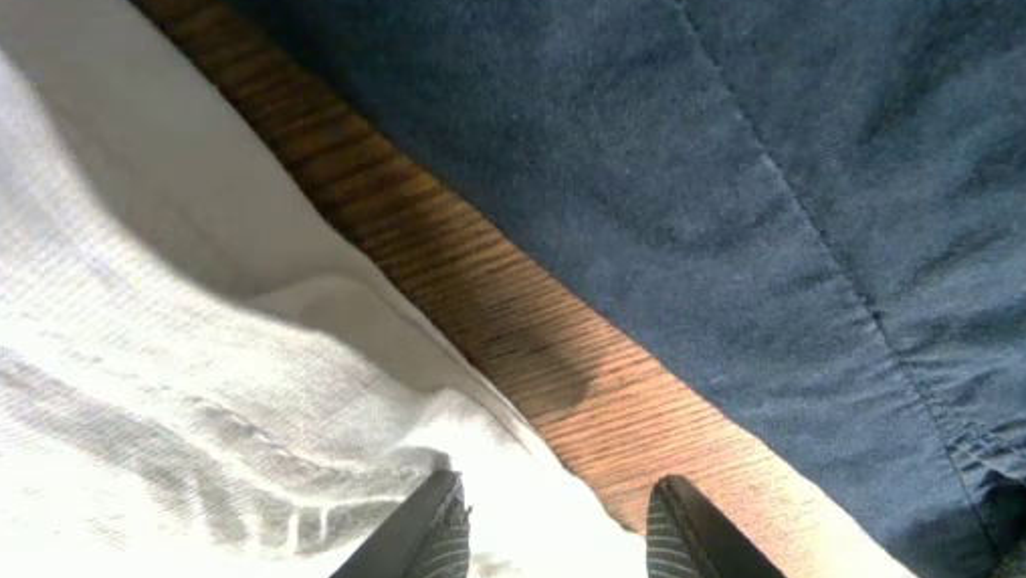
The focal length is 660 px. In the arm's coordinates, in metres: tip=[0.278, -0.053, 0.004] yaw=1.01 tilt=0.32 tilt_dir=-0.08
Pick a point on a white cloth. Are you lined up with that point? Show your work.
White cloth: at (194, 399)
Going straight down, the gripper lands at: (542, 429)
Gap right in the image ≈ -0.044 m
Gap up in the image ≈ 0.022 m
Image right, in the arm's axes = (cos(yaw), sin(yaw)) = (cos(1.01), sin(1.01)) = (0.532, 0.847)
Image up, in the arm's axes = (-sin(yaw), cos(yaw)) = (-0.847, 0.532)
Move = gap right × image right + gap up × image up = -0.044 × (0.532, 0.847) + 0.022 × (-0.847, 0.532) = (-0.042, -0.026) m
Target = tip + move = (0.278, -0.053) + (-0.042, -0.026) = (0.236, -0.079) m
Distance to move = √((-0.042)² + (-0.026)²) = 0.049 m
Lined up (within 0.02 m)? 0.049 ≥ 0.02, so no
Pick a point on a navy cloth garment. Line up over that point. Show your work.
Navy cloth garment: at (825, 124)
Going straight down, the gripper lands at: (542, 429)
Gap right in the image ≈ 0.027 m
Gap up in the image ≈ 0.058 m
Image right, in the arm's axes = (cos(yaw), sin(yaw)) = (cos(1.01), sin(1.01)) = (0.532, 0.847)
Image up, in the arm's axes = (-sin(yaw), cos(yaw)) = (-0.847, 0.532)
Move = gap right × image right + gap up × image up = 0.027 × (0.532, 0.847) + 0.058 × (-0.847, 0.532) = (-0.035, 0.054) m
Target = tip + move = (0.278, -0.053) + (-0.035, 0.054) = (0.243, 0.001) m
Distance to move = √((-0.035)² + 0.054²) = 0.064 m
Lined up before the move (within 0.02 m)? 0.064 ≥ 0.02, so no
